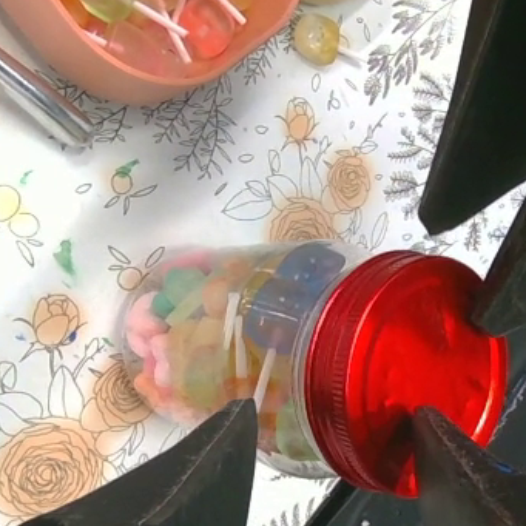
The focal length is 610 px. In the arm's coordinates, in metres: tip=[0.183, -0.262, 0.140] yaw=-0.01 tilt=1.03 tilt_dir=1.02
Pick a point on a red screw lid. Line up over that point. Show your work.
Red screw lid: pixel (397, 346)
Where the gripper would land: (332, 416)
Offset right in the image ≈ 0.011 m
Offset up in the image ≈ 0.017 m
Image right, in the arm's axes = (cos(yaw), sin(yaw)) = (cos(-0.01), sin(-0.01)) = (1.000, -0.010)
Image up, in the arm's axes = (-sin(yaw), cos(yaw)) = (0.010, 1.000)
Move = offset right × image right + offset up × image up = 0.011 × (1.000, -0.010) + 0.017 × (0.010, 1.000) = (0.011, 0.017) m
New position = tip + move = (0.183, -0.262) + (0.011, 0.017) = (0.194, -0.245) m
Distance to move = √(0.011² + 0.017²) = 0.02025 m
Lined up before moving (within 0.02 m)? 0.02025 ≥ 0.02, so no
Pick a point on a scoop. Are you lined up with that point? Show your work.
Scoop: pixel (33, 94)
Where the gripper would land: (332, 416)
Offset right in the image ≈ -0.042 m
Offset up in the image ≈ 0.095 m
Image right, in the arm's axes = (cos(yaw), sin(yaw)) = (cos(-0.01), sin(-0.01)) = (1.000, -0.010)
Image up, in the arm's axes = (-sin(yaw), cos(yaw)) = (0.010, 1.000)
Move = offset right × image right + offset up × image up = -0.042 × (1.000, -0.010) + 0.095 × (0.010, 1.000) = (-0.041, 0.095) m
New position = tip + move = (0.183, -0.262) + (-0.041, 0.095) = (0.142, -0.167) m
Distance to move = √((-0.041)² + 0.095²) = 0.103 m
Lined up (within 0.02 m)? 0.103 ≥ 0.02, so no
